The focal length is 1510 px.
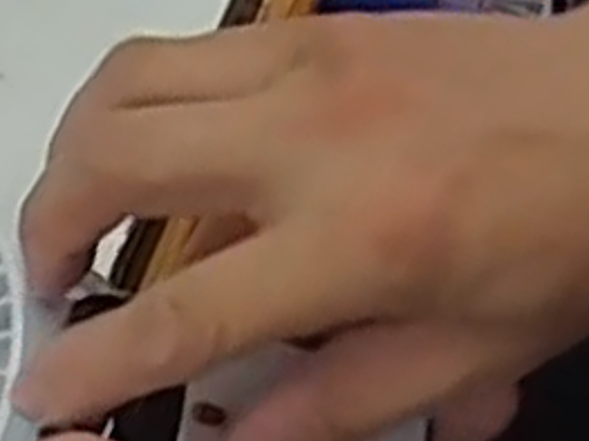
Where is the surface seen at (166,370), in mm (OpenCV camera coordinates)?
(-25, 29, 293)

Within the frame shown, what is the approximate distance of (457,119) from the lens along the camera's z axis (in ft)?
0.97

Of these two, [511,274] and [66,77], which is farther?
[66,77]

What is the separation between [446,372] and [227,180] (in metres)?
0.06

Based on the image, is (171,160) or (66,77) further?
(66,77)

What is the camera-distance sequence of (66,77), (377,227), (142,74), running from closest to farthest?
(377,227) → (142,74) → (66,77)

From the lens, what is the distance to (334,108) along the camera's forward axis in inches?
11.62

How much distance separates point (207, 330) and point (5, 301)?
6.9 cm

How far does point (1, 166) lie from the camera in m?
0.44

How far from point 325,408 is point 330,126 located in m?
0.06

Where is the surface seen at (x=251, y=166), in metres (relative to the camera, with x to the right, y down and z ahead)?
(-0.008, -0.010, 0.292)

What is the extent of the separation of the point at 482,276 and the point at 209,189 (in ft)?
0.18

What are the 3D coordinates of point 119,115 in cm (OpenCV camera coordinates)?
(-3.5, -2.1, 30.2)

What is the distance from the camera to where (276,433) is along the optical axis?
0.32 metres

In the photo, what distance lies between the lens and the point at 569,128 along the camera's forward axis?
0.998ft

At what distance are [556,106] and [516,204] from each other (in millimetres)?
25

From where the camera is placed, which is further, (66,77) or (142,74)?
(66,77)

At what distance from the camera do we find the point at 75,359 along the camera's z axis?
0.30 metres

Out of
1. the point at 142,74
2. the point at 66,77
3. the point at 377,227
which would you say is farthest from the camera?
the point at 66,77

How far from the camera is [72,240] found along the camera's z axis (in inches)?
12.15

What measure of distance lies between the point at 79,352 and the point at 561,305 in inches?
3.85

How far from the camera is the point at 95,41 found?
447mm

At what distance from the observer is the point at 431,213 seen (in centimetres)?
28.5
